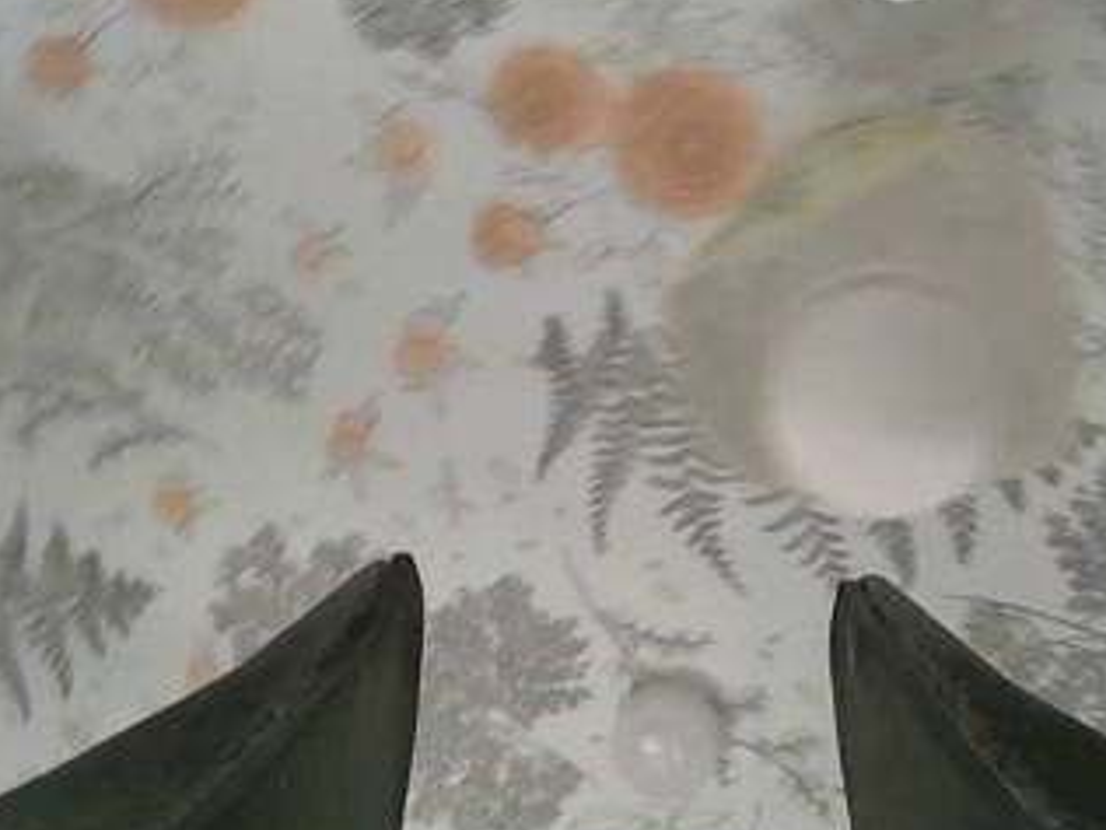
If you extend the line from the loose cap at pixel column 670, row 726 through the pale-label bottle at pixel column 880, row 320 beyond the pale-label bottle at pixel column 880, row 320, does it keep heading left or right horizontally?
right
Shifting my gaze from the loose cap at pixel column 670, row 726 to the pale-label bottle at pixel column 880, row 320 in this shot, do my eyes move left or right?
right
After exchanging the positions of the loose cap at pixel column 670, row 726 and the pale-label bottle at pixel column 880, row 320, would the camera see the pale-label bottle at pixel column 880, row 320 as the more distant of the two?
yes
